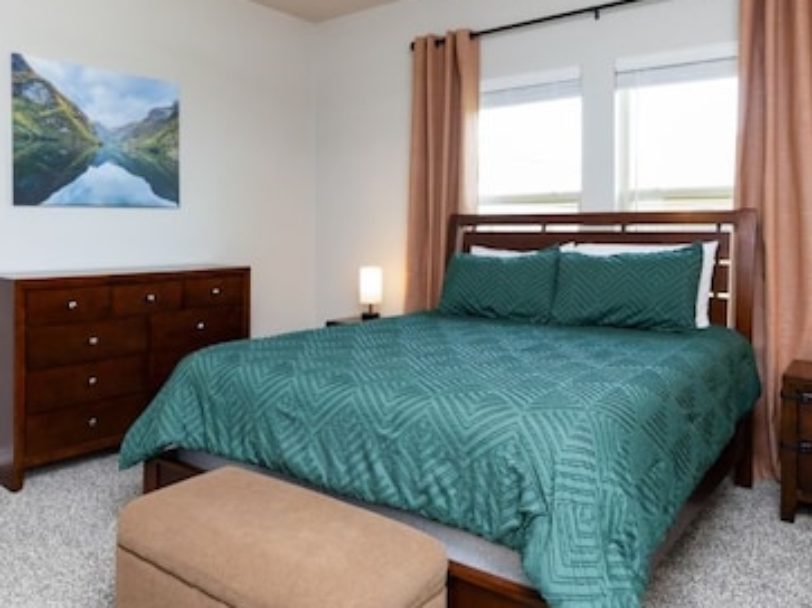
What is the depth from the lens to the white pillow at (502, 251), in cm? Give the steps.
Edge pixels: (468, 248), (530, 254)
True span across the view ≈ 36.5 cm
Apparent span = √((530 - 468)² + (254 - 248)²) = 62 px
Focal length ≈ 680 px
Depth = focal length · true span / apparent span = 680 · 36.5 / 62 = 400.3 cm
